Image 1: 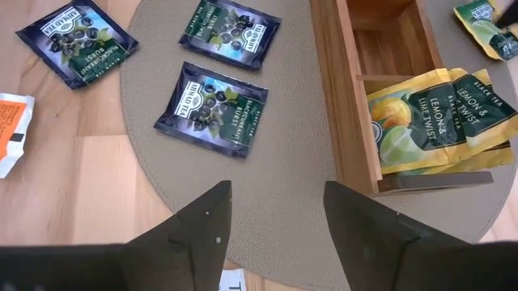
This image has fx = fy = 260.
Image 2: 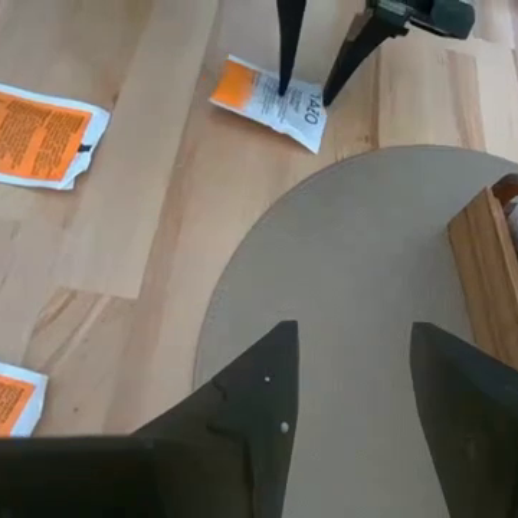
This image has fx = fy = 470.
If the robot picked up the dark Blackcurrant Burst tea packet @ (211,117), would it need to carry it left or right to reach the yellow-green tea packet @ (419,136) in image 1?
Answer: right
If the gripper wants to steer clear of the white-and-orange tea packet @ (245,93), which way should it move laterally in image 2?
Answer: right
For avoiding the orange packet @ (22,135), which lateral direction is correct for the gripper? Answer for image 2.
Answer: right
